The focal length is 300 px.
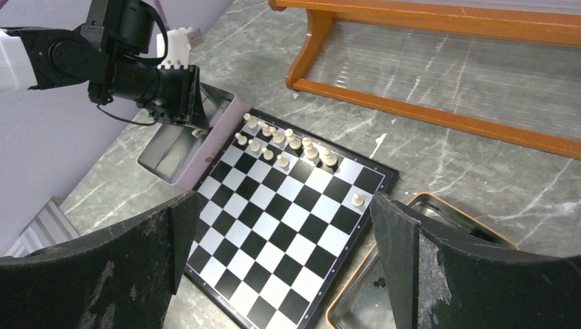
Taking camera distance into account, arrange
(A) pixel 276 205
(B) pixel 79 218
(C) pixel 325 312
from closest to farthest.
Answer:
(C) pixel 325 312 < (A) pixel 276 205 < (B) pixel 79 218

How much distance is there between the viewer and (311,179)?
43.9cm

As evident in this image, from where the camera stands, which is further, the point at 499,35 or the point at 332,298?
the point at 499,35

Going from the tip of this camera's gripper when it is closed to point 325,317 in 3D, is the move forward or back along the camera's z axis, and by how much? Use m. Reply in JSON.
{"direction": "forward", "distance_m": 0.190}

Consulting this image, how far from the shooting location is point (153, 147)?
1.780 feet

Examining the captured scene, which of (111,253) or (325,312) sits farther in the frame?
(325,312)

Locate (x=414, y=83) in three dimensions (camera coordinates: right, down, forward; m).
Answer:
(0.189, -0.127, 0.473)

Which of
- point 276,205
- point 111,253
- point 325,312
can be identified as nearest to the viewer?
point 111,253

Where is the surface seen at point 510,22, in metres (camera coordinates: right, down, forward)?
(0.211, -0.137, 0.288)

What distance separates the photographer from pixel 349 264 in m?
0.38

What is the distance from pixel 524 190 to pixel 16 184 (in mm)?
842

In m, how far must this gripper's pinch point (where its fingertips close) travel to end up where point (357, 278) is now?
0.27

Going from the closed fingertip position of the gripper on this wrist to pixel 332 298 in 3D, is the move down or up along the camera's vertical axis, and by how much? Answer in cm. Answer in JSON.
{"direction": "down", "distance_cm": 15.1}

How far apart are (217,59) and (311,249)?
469 millimetres

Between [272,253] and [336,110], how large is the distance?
0.821 feet

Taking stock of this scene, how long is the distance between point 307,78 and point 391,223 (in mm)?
463

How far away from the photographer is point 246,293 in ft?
1.30

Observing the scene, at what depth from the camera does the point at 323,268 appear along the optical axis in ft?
1.25

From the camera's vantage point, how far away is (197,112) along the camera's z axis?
19.47 inches

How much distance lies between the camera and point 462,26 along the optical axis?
0.47 metres

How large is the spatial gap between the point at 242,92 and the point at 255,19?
20.6 cm

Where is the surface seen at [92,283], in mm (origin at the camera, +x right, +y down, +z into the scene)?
(-49, 29, 72)

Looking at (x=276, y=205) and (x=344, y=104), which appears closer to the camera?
(x=276, y=205)

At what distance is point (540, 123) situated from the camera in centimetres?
38.7

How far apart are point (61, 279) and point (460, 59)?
540 mm

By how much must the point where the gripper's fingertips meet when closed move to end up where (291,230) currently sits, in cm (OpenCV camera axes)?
(0.0, 7.5, 26.6)

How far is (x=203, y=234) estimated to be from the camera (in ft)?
1.50
